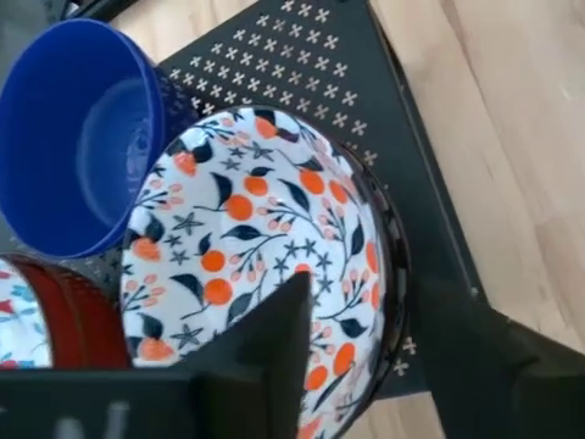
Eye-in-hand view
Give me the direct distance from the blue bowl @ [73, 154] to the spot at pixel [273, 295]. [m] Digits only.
0.221

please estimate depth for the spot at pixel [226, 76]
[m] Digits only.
0.227

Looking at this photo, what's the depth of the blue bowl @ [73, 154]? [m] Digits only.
0.257

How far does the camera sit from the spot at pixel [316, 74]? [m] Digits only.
0.200

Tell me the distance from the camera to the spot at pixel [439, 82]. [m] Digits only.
0.303

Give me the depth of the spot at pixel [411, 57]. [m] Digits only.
0.315

